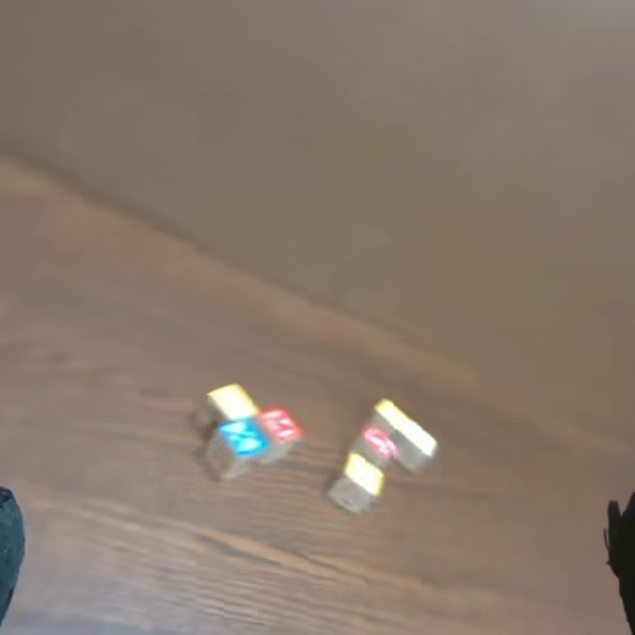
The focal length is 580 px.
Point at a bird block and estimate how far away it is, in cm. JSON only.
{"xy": [353, 493], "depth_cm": 46.3}
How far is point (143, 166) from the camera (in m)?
0.62
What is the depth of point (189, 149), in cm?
61.2
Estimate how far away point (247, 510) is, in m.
0.41
